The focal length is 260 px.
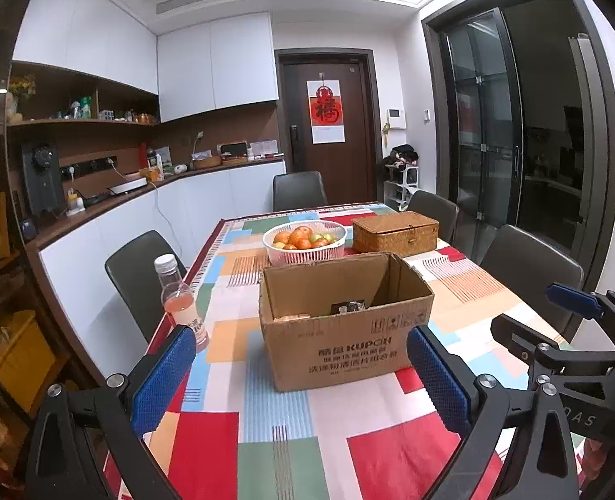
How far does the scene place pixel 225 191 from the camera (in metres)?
2.056

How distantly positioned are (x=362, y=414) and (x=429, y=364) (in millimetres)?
292

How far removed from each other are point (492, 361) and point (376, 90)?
254.4 centimetres

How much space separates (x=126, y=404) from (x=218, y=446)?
1.020ft

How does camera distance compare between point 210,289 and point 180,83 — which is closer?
point 210,289

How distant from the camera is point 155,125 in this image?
5.900 ft

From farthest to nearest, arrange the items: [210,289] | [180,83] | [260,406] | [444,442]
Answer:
[180,83] → [210,289] → [260,406] → [444,442]

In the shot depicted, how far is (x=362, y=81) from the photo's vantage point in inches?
87.69

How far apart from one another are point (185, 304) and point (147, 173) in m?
1.680

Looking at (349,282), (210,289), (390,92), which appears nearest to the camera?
(349,282)

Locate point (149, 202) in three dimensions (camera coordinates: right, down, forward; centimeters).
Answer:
(-99.1, -30.3, 137.3)

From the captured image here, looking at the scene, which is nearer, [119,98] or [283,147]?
[119,98]

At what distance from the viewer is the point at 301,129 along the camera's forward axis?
7.786 feet

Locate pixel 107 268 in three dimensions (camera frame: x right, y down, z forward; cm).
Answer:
(-66.9, 6.0, 66.7)

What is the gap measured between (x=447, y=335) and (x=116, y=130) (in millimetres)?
2243

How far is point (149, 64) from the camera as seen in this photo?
138.4cm

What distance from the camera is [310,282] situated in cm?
44.3

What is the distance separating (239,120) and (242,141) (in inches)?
8.28

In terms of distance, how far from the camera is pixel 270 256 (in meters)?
0.751

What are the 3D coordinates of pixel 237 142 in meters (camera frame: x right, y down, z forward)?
(-0.641, -0.998, 2.166)

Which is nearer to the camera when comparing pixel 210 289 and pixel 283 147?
pixel 210 289

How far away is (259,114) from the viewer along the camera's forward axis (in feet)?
6.893

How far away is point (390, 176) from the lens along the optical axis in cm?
239.3
